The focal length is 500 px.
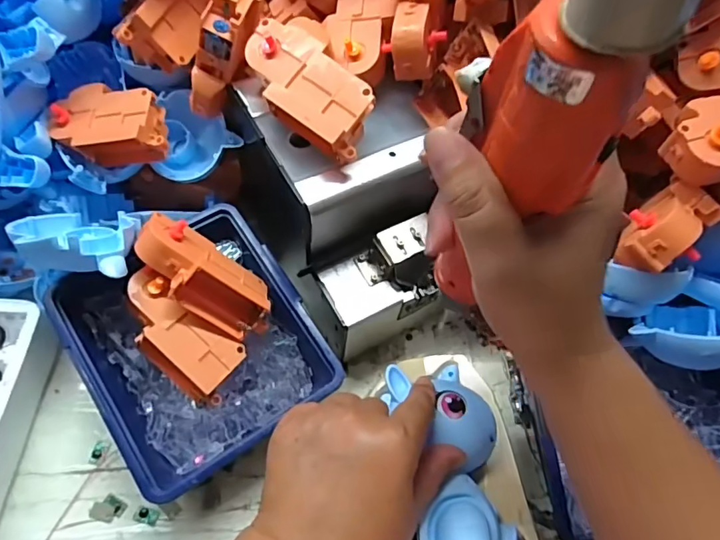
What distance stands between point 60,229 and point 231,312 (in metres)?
0.132

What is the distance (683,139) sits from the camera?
0.284m

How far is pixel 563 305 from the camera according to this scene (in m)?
0.199

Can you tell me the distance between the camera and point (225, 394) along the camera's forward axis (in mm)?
356

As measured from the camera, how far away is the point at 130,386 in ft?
1.136

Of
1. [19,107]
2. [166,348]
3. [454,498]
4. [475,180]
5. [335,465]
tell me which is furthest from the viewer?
[19,107]

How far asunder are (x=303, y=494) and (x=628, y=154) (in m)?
0.312

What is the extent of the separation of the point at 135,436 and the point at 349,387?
15.5 cm

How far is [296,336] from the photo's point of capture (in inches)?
14.65

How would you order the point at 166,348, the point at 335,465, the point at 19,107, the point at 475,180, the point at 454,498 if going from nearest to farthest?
the point at 475,180, the point at 335,465, the point at 454,498, the point at 166,348, the point at 19,107

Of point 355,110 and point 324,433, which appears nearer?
point 324,433

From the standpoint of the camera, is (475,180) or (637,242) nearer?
(475,180)

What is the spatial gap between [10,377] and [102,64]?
0.807 feet

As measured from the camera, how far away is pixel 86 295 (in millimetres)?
357

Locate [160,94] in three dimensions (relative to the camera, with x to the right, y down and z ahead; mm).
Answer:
(-154, -135, 386)

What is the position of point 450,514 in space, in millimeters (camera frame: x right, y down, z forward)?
(50, 134, 275)

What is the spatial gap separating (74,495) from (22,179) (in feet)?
0.722

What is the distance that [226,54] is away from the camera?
330mm

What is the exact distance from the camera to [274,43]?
0.313 meters

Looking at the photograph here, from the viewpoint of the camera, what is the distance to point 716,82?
30.0 centimetres

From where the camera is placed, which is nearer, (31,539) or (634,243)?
(634,243)

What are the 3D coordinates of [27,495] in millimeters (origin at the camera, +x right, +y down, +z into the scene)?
(-229, 155, 346)

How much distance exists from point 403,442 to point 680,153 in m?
0.226
